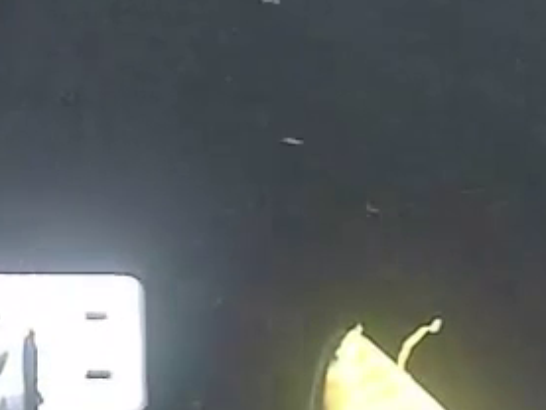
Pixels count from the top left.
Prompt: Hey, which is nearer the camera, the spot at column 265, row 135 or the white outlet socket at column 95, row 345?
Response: the white outlet socket at column 95, row 345

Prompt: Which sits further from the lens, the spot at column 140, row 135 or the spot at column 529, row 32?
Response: the spot at column 529, row 32

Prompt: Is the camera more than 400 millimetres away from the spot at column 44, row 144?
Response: nope

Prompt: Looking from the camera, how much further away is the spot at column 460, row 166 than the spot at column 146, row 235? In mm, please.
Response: 44 millimetres

